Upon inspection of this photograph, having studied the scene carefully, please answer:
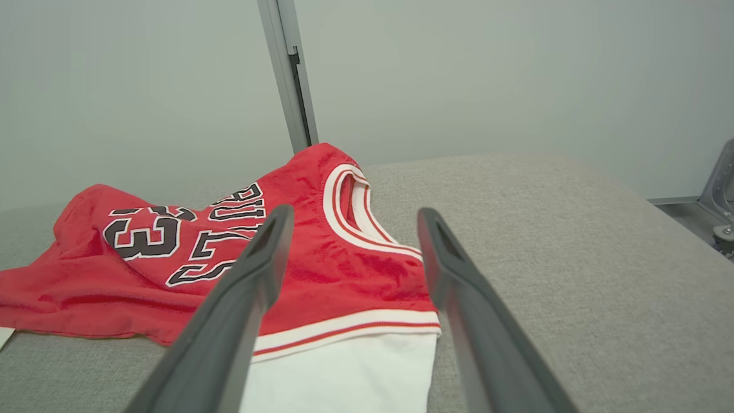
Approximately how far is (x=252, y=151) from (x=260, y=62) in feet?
0.658

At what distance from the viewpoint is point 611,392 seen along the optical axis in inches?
7.18

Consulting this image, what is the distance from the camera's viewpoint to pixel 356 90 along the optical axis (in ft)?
2.171

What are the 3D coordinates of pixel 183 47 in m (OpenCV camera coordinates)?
(-0.370, -0.321, 0.610)

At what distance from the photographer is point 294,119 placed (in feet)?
2.296

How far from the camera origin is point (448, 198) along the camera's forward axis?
1.167ft

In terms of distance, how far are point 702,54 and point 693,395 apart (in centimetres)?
76.9

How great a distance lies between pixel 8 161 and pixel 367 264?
104.6 cm

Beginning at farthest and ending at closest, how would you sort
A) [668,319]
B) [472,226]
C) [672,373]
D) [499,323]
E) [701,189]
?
[701,189] → [472,226] → [668,319] → [672,373] → [499,323]

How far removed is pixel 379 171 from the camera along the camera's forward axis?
0.438 m

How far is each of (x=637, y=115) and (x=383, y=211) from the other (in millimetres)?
692

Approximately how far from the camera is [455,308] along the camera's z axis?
7.8 centimetres

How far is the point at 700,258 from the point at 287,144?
2.261ft

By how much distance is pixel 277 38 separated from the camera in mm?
608

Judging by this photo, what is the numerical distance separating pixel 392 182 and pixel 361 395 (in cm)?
26.1

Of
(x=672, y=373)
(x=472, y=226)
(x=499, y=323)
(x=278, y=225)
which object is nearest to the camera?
(x=499, y=323)

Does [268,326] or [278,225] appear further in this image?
[268,326]

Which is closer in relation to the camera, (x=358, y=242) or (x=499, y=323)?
(x=499, y=323)

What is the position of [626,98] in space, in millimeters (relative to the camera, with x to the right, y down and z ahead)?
(548, -228, 657)

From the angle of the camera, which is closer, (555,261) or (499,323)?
(499,323)

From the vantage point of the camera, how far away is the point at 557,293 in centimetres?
23.9

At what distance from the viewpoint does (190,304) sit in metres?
0.229

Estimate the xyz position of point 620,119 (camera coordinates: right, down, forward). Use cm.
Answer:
(55.3, -19.1, 68.1)
